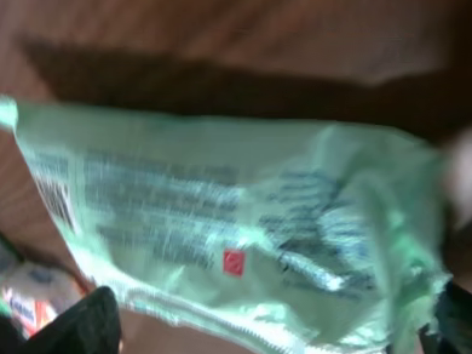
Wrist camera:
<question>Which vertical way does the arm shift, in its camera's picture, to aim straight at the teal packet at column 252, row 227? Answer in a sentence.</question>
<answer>Move the hand up.</answer>
